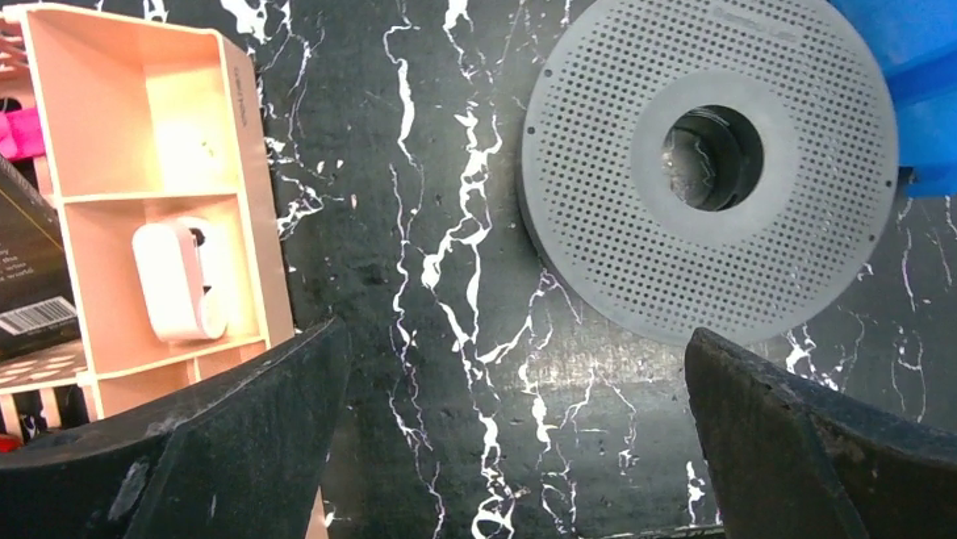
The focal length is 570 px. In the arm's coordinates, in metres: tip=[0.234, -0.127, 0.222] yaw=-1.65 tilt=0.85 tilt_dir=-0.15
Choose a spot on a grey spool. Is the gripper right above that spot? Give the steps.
Grey spool: pixel (711, 33)
Going straight down, the gripper lands at: (493, 285)
Offset right in the image: about 0.109 m
Offset up in the image: about 0.132 m
Image right, in the arm's axes = (cos(yaw), sin(yaw)) = (cos(-1.65), sin(-1.65)) = (-0.079, -0.997)
Image up, in the arm's axes = (-sin(yaw), cos(yaw)) = (0.997, -0.079)
Move = offset right * image right + offset up * image up = 0.109 * (-0.079, -0.997) + 0.132 * (0.997, -0.079) = (0.123, -0.119) m
New position = tip + move = (0.234, -0.127) + (0.123, -0.119) = (0.357, -0.246) m
Length of the move = sqrt(0.123^2 + (-0.119)^2) = 0.171 m
Lined up (within 0.02 m)? 0.171 >= 0.02, so no
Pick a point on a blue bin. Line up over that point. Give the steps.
Blue bin: pixel (924, 0)
Going straight down, the gripper lands at: (493, 285)
Offset right in the image: about 0.215 m
Offset up in the image: about 0.148 m
Image right, in the arm's axes = (cos(yaw), sin(yaw)) = (cos(-1.65), sin(-1.65)) = (-0.079, -0.997)
Image up, in the arm's axes = (-sin(yaw), cos(yaw)) = (0.997, -0.079)
Move = offset right * image right + offset up * image up = 0.215 * (-0.079, -0.997) + 0.148 * (0.997, -0.079) = (0.131, -0.226) m
New position = tip + move = (0.234, -0.127) + (0.131, -0.226) = (0.365, -0.353) m
Length of the move = sqrt(0.131^2 + (-0.226)^2) = 0.261 m
Already lined up (within 0.02 m)? 0.261 >= 0.02, so no
